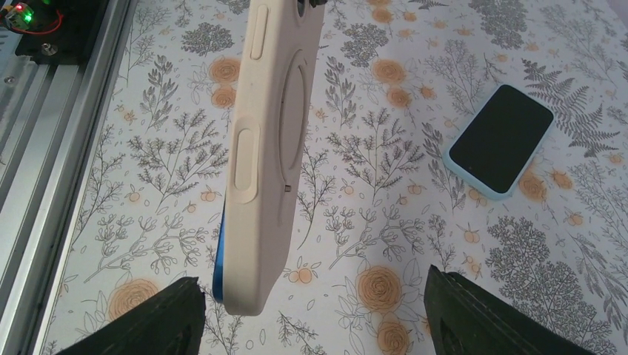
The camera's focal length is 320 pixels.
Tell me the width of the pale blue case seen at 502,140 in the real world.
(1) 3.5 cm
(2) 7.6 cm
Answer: 2
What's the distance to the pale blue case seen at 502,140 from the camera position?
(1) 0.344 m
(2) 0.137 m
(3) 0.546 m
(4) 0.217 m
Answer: 1
